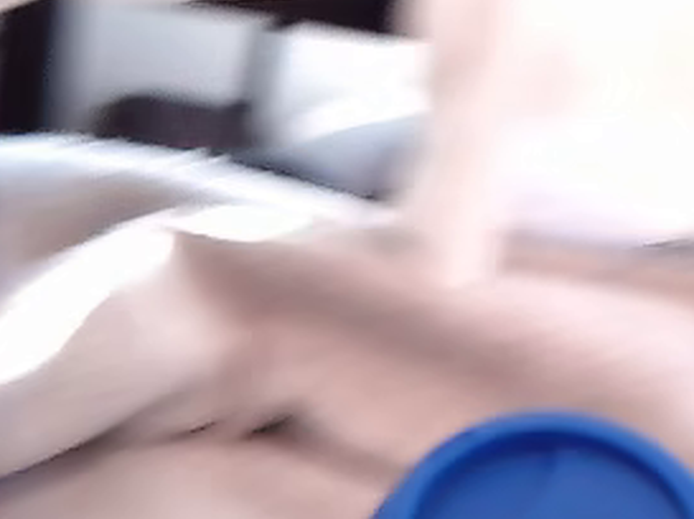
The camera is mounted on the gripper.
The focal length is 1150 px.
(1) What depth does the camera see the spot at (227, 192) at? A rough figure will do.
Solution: About 12in.
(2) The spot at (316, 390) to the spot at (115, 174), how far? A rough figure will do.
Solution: About 3in.
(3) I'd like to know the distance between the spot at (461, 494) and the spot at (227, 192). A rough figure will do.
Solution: About 9in.
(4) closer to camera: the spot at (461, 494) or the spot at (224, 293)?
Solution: The spot at (461, 494).
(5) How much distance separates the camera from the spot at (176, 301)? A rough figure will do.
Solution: About 11in.
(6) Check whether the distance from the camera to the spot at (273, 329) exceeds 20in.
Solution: No.
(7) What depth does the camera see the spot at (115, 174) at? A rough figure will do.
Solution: About 12in.
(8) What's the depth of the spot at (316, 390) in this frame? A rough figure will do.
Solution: About 12in.
